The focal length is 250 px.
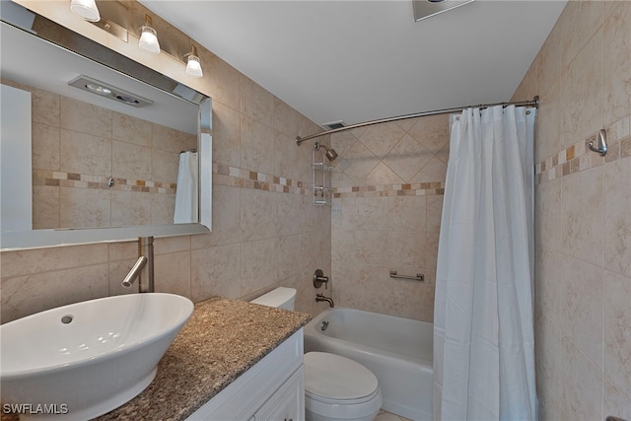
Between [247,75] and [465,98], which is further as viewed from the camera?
[465,98]

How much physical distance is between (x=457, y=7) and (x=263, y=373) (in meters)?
1.60

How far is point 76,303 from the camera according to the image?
33.8 inches

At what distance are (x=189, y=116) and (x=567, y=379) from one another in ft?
6.59

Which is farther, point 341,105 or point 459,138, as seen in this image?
point 341,105

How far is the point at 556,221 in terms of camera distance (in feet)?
3.77

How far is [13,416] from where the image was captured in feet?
1.87

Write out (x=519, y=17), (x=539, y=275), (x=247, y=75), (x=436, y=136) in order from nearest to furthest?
(x=519, y=17)
(x=539, y=275)
(x=247, y=75)
(x=436, y=136)

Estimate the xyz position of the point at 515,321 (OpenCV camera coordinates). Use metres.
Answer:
(1.05, 0.58, 1.33)

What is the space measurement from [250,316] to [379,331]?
5.86 feet

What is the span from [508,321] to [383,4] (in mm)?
1636

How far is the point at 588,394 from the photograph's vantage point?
0.89 m

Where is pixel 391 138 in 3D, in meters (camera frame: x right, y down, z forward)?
(0.74, -0.70, 2.47)

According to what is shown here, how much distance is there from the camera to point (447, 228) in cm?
153

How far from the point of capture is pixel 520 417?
4.27ft

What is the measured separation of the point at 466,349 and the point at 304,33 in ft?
6.02

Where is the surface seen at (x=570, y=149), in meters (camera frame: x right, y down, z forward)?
(1.03, -0.25, 1.03)

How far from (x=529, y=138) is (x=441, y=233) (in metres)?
0.69

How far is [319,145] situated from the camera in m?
2.43

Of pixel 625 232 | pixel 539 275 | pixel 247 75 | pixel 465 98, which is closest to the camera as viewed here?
pixel 625 232

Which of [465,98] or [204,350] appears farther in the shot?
[465,98]

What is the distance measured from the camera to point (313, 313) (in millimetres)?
2379

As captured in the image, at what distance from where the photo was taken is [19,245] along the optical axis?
2.42 ft
